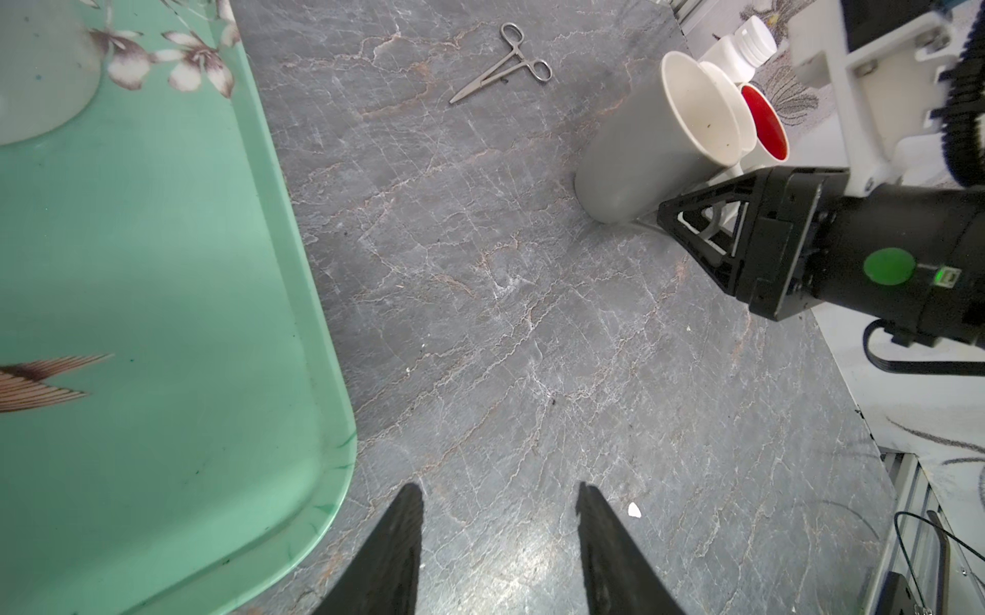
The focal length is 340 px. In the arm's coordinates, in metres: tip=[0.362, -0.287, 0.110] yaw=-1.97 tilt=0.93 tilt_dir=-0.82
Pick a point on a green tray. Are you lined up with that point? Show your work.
Green tray: pixel (176, 481)
Where the gripper would land, going straight down: (407, 474)
Offset right in the picture ~ -0.091 m
Offset up in the picture ~ 0.002 m
Picture right, in the arm's axes = (cos(yaw), sin(yaw)) = (cos(-1.97), sin(-1.97)) = (-0.389, -0.921)
Picture up, in the arm's axes = (-sin(yaw), cos(yaw)) = (0.921, -0.389)
Move = offset right * picture right + offset up * picture up = -0.091 * (-0.389, -0.921) + 0.002 * (0.921, -0.389) = (0.037, 0.083) m
Goal = tip + move = (0.362, -0.287) + (0.037, 0.083) = (0.399, -0.204) m
Length of the move = sqrt(0.037**2 + 0.083**2) = 0.091 m
Lined up (within 0.02 m)? 0.091 >= 0.02, so no
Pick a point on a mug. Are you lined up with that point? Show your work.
Mug: pixel (668, 139)
Where the gripper would land, going straight down: (407, 474)
Offset right in the picture ~ 0.119 m
Offset up in the picture ~ 0.176 m
Picture right, in the arm's axes = (cos(yaw), sin(yaw)) = (cos(-1.97), sin(-1.97)) = (-0.389, -0.921)
Picture up, in the arm's axes = (-sin(yaw), cos(yaw)) = (0.921, -0.389)
Move = offset right * picture right + offset up * picture up = 0.119 * (-0.389, -0.921) + 0.176 * (0.921, -0.389) = (0.116, -0.178) m
Goal = tip + move = (0.362, -0.287) + (0.116, -0.178) = (0.478, -0.465) m
Length of the move = sqrt(0.116**2 + (-0.178)**2) = 0.212 m
Lined up (within 0.02 m)? 0.212 >= 0.02, so no
